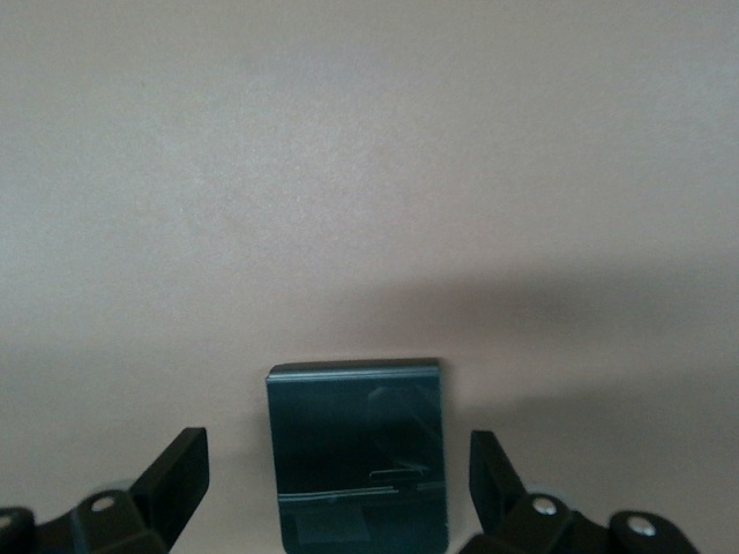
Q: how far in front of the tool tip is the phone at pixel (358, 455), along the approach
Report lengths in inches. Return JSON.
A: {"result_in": 0.6}
